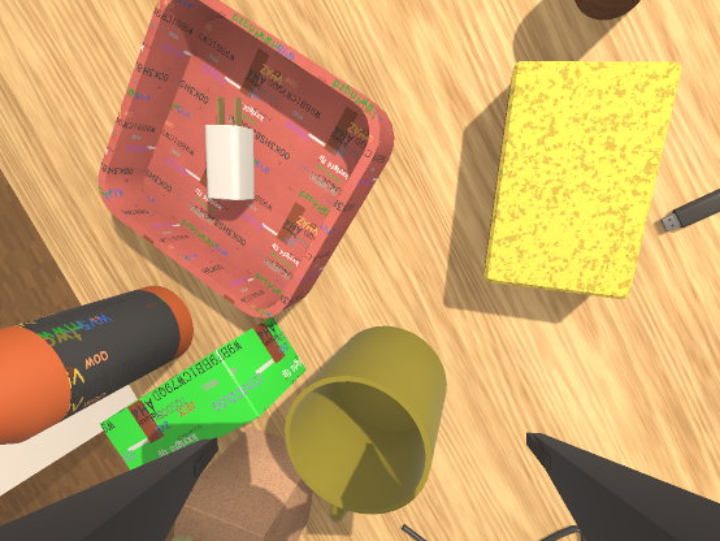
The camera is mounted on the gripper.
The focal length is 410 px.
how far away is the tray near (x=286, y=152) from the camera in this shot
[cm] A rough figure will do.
28
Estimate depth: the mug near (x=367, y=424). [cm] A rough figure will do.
30
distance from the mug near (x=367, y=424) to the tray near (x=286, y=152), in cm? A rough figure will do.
20
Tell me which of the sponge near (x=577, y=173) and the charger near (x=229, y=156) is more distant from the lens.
charger
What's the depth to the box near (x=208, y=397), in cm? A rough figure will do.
26
